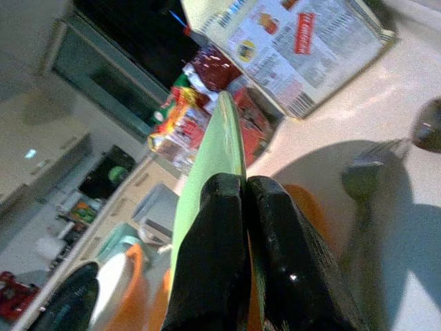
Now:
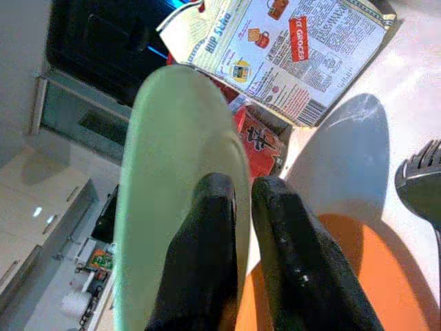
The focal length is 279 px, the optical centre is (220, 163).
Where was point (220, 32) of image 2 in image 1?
[235, 10]
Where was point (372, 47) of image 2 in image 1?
[367, 57]
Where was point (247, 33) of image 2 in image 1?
[259, 16]
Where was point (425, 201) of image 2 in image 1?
[359, 184]
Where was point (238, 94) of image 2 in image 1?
[241, 73]
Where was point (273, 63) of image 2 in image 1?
[276, 50]
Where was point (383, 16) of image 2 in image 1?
[382, 31]
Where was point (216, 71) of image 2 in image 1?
[224, 46]
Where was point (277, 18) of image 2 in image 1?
[288, 9]
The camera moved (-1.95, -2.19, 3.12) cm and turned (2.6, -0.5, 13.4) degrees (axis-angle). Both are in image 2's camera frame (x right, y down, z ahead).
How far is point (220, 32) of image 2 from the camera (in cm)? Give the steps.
Same point in image 1: (235, 10)
Lens distortion: small
With the camera's turn undone = (235, 10) rotated by (-2.6, 0.5, -13.4) degrees = (203, 26)
Parallax in x = 203 - 220 = -17 px
Pixels from centre = 203 - 220 = -17 px
Depth = (focal length * move right - pixels from centre * move ahead) / parallax = (279 * (-1.95) - (-17) * 3.12) / (-17) = (-544.05 - (-53.04)) / (-17) = -491.01 / (-17) = 28.9 cm
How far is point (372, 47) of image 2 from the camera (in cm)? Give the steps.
Same point in image 1: (367, 57)
Lens distortion: small
With the camera's turn undone = (367, 57) rotated by (-2.6, 0.5, -13.4) degrees = (341, 40)
Parallax in x = 341 - 372 = -31 px
Pixels from centre = 341 - 220 = 121 px
Depth = (focal length * move right - pixels from centre * move ahead) / parallax = (279 * (-1.95) - 121 * 3.12) / (-31) = (-544.05 - 377.52) / (-31) = -921.57 / (-31) = 29.7 cm
